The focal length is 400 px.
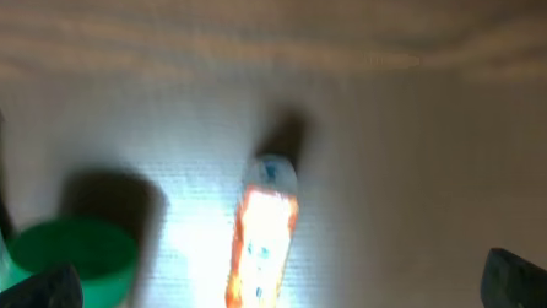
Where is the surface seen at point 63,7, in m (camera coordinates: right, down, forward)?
(-0.117, -0.081, 0.218)

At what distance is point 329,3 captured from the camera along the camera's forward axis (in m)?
0.21

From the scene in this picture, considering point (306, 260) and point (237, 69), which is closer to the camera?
point (237, 69)

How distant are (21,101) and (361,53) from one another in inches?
7.88

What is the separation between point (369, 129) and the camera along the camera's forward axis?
0.768 ft

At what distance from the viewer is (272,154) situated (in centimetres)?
23.9

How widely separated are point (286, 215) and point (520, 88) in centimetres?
15.5

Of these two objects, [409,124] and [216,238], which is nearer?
[409,124]

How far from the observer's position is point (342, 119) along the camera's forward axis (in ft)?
0.76

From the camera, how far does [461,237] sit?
25.2 centimetres

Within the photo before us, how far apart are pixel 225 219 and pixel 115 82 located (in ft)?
0.34

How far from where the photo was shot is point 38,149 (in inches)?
9.46

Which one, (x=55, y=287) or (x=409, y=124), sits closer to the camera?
(x=55, y=287)

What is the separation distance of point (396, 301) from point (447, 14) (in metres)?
0.18

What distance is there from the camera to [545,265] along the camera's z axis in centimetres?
25.7

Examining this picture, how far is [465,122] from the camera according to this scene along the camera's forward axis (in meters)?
0.23

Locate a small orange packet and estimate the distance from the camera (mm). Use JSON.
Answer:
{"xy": [265, 233], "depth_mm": 193}

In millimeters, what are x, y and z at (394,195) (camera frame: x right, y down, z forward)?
(74, 25, 245)
